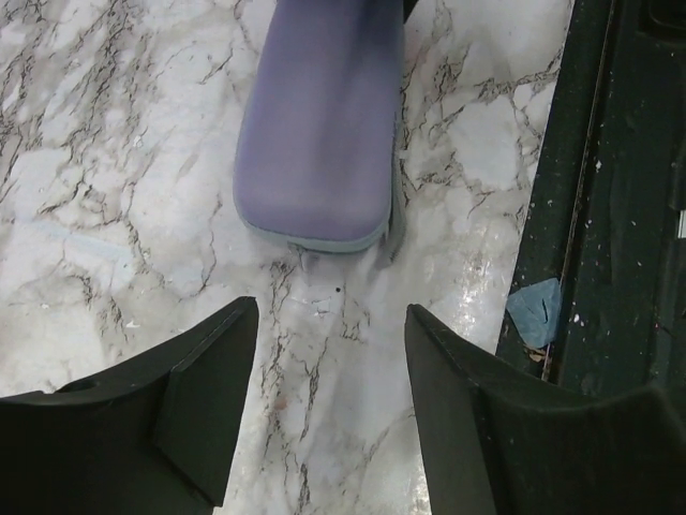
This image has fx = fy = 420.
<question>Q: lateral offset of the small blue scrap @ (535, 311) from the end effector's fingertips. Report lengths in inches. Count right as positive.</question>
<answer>4.0</answer>
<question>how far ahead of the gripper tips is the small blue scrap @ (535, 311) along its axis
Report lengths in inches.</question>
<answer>1.4</answer>
